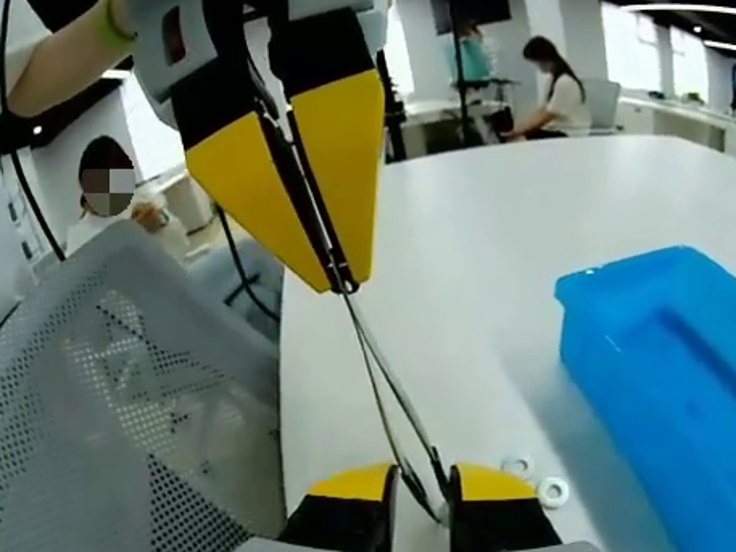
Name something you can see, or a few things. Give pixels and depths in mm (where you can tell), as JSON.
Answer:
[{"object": "blue container", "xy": [617, 370], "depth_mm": 111}, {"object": "tweezers", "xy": [396, 380]}]

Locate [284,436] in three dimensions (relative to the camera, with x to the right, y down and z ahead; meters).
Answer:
(-0.051, 0.091, 0.176)

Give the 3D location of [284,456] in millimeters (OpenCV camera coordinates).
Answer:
(-50, 98, 165)

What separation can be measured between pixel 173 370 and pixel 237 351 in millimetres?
58

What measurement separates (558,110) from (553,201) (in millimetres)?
1741

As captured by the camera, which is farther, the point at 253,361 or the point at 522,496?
the point at 253,361

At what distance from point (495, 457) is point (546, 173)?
0.48m

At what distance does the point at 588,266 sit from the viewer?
0.24 metres

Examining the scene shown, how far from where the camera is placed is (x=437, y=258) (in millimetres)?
308

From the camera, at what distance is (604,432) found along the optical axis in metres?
0.12

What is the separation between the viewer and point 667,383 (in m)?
0.13

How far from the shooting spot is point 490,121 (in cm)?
199.1

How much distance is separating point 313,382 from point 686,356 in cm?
24.3

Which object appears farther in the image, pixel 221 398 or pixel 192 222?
pixel 192 222

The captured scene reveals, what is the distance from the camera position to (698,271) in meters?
0.14

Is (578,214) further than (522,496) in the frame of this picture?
Yes

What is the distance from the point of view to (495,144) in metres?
2.02

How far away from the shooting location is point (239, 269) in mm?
767
